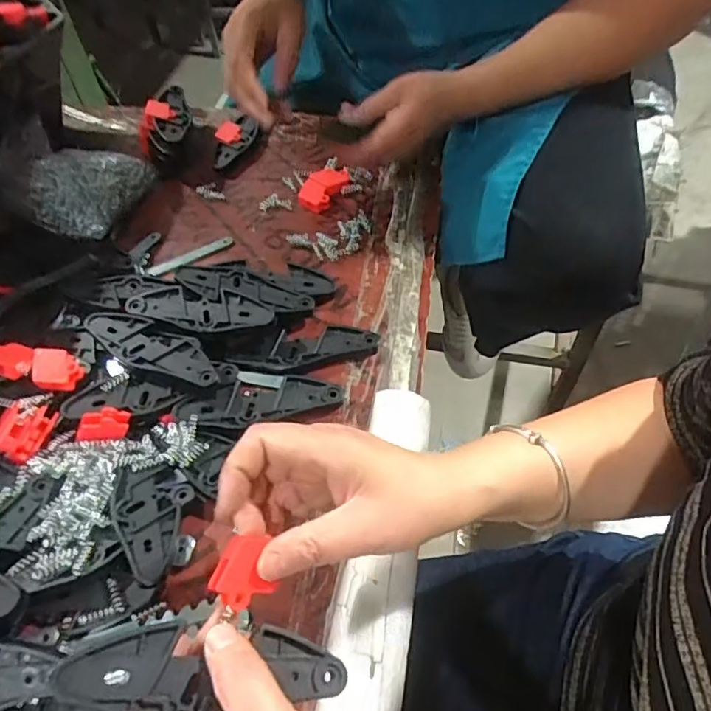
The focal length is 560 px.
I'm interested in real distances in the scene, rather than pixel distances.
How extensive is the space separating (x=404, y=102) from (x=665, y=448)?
0.346 metres

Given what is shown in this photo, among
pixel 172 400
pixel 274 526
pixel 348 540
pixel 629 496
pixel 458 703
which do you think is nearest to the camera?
pixel 348 540

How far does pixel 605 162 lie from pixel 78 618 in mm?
540

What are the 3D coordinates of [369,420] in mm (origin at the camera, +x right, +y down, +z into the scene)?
(11, 50, 432)

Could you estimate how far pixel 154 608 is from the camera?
0.352 m

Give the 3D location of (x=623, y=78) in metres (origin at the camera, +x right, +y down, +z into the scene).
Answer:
(0.247, -0.255, 0.513)

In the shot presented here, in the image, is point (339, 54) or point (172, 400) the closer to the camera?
point (172, 400)

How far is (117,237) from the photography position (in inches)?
22.56

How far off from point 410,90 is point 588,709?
0.488m

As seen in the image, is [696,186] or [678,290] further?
[696,186]

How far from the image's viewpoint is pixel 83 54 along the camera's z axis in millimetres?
1119

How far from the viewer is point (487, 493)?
0.298 meters

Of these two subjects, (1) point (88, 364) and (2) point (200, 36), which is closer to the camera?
(1) point (88, 364)

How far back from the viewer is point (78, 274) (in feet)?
1.635

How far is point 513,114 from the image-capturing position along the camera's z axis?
0.525 m

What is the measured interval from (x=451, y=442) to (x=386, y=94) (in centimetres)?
82.9

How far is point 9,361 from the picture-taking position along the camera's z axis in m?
0.430

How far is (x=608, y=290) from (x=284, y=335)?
0.922 ft

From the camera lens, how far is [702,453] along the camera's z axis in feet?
1.070

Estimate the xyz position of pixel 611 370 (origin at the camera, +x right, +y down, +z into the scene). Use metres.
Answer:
(0.599, 0.035, 1.306)

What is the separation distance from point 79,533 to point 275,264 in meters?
0.284

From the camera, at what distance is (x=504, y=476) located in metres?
0.307

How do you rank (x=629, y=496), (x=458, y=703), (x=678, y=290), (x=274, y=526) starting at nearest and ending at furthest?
(x=274, y=526) → (x=629, y=496) → (x=458, y=703) → (x=678, y=290)
